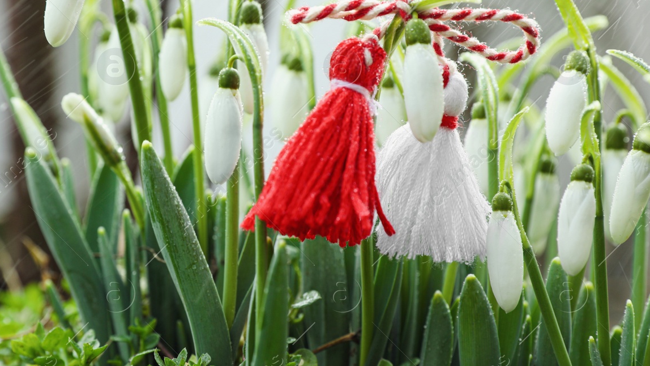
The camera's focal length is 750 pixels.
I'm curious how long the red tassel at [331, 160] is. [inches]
I'd guess 1.7 inches.
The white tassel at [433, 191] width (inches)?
That'd be about 0.9 inches.
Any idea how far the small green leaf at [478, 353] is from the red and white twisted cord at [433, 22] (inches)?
It comes to 3.0 inches.
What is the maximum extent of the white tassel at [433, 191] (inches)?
It's 1.8 inches long.
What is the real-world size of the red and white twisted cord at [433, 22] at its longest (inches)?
Probably 2.1 inches.
